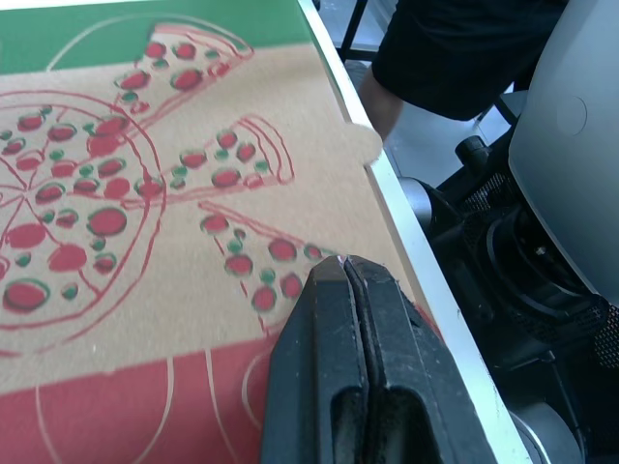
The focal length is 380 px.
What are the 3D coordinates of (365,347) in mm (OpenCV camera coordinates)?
(9, 19, 63)

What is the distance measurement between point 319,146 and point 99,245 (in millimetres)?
73

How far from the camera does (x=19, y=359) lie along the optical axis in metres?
0.086

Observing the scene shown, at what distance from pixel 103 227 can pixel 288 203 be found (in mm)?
53

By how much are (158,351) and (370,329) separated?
0.052 m

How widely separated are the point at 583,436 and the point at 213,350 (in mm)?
353

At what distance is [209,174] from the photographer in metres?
0.119

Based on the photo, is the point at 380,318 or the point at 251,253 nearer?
the point at 380,318

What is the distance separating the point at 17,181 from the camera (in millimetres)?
115

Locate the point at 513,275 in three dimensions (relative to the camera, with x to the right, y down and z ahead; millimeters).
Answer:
(146, 31, 274)

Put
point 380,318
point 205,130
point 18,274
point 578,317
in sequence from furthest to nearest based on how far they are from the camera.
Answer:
point 578,317 → point 205,130 → point 18,274 → point 380,318

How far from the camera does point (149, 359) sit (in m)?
0.087

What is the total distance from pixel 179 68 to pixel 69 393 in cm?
12.7

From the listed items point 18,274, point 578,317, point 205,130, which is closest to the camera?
point 18,274

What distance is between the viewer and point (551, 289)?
0.836ft

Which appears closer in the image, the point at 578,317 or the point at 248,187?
the point at 248,187

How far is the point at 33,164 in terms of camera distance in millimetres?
120

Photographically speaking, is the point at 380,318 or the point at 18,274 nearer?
the point at 380,318

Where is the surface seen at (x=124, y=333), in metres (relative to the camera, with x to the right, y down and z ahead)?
(-0.045, 0.024, 0.090)

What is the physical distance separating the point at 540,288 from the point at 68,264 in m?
0.276

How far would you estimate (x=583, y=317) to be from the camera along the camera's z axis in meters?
0.270

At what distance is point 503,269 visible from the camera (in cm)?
27.7

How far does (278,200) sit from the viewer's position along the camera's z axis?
4.52 inches
